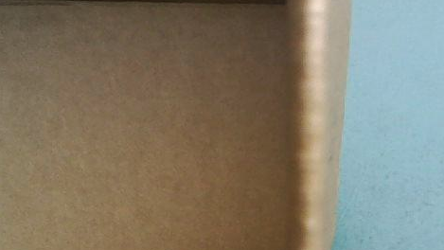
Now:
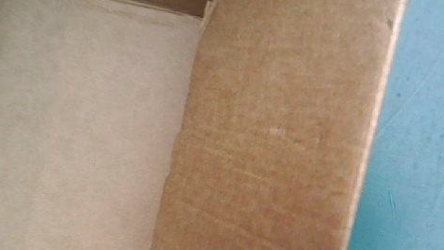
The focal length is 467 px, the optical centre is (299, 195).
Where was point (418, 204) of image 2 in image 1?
out of view
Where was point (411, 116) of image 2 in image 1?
[346, 227]
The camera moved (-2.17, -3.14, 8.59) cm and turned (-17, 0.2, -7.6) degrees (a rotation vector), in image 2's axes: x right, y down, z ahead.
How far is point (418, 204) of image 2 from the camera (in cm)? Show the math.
In image 1: out of view, so can't triangulate
Depth by eye ≈ 24.7 cm
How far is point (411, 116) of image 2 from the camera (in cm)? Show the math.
In image 1: (346, 227)
Lens distortion: small
With the camera's turn undone = (346, 227) rotated by (17, -0.2, 7.6) degrees = (350, 93)
Parallax in x = 350 - 411 = -61 px
Pixels from centre = 350 - 299 = 51 px
Depth = (focal length × move right - pixels from centre × move ahead) / parallax = (467 × (-2.17) - 51 × 8.59) / (-61) = (-1013.39 - 438.09) / (-61) = -1451.48 / (-61) = 23.8 cm
